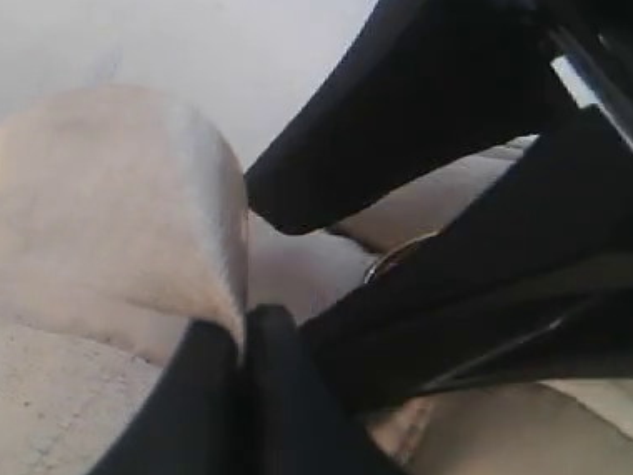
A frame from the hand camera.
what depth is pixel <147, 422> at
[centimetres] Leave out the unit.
8.5
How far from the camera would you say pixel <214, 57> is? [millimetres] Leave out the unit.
396
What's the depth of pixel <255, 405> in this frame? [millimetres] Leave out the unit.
93
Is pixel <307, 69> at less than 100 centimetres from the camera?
yes
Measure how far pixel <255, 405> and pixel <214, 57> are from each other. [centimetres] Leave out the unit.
32.4
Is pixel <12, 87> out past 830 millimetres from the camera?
no
